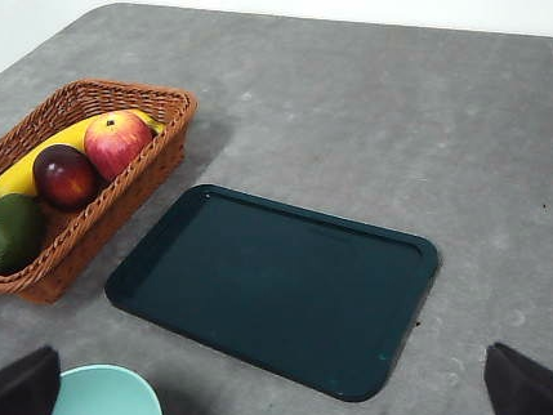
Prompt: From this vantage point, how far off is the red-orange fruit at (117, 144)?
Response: 577mm.

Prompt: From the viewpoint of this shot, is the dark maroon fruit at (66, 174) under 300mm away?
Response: Nope.

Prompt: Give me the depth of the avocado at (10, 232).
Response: 528mm.

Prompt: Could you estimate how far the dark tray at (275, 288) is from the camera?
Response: 491mm.

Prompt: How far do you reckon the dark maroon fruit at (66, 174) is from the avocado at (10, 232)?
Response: 78mm.

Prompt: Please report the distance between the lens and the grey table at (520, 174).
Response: 543mm.

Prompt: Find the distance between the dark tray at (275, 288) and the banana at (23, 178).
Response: 296mm.

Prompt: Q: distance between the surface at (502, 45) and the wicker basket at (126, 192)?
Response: 474mm.

